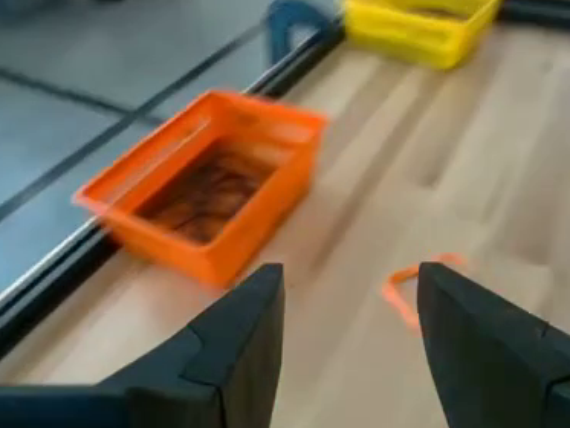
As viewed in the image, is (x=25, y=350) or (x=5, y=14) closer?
(x=25, y=350)

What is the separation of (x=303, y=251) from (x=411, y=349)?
0.335 ft

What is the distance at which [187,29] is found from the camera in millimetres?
2811

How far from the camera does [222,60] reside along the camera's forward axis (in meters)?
2.50

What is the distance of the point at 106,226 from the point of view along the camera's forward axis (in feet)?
1.18

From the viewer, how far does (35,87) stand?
2.44 metres

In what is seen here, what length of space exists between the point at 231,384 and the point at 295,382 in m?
0.23

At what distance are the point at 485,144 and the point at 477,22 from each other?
0.517ft

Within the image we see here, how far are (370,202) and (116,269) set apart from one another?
19.0 cm

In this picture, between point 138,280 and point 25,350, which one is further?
point 138,280

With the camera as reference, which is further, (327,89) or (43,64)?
(43,64)

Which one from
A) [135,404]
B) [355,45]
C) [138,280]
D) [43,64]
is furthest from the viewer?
[43,64]

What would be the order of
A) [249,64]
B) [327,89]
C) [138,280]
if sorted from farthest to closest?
[249,64], [327,89], [138,280]

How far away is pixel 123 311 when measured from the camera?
32.5 centimetres

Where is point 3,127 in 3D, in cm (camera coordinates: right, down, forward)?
(-121.0, -37.4, 218.2)

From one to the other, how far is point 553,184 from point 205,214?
0.27 m

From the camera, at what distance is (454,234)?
1.132ft

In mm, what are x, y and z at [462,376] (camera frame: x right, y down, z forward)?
(30, 27, 82)

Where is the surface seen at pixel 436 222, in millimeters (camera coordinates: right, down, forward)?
(110, 6, 356)

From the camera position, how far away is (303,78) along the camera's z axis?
0.53 m

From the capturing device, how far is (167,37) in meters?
2.76

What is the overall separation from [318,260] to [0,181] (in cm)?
190.7

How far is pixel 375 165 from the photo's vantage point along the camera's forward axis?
16.12 inches
